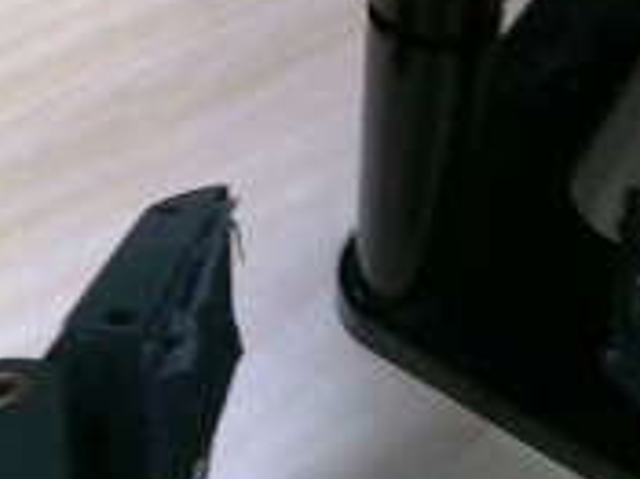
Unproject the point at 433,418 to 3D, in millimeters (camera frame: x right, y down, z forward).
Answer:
(21, 32, 144)

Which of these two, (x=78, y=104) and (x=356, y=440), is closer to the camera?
(x=356, y=440)

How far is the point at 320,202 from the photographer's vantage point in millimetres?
169

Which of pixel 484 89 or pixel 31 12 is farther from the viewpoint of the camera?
pixel 31 12

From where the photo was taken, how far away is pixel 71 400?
0.240 feet

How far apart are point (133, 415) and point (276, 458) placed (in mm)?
74

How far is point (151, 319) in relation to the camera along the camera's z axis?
7.3 cm

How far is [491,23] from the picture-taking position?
0.09m

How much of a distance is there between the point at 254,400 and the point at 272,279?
0.03 meters

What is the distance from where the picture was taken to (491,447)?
0.14m

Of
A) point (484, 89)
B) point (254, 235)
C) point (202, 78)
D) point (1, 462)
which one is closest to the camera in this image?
point (1, 462)

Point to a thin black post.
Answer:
(415, 115)

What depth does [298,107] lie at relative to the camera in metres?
0.18

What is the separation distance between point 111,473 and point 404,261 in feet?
0.22

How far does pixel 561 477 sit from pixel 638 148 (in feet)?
0.25

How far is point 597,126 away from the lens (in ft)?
0.57

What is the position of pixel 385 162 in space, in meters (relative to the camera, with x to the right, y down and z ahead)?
(0.009, -0.011, 0.112)

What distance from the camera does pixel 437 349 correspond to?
0.14 meters
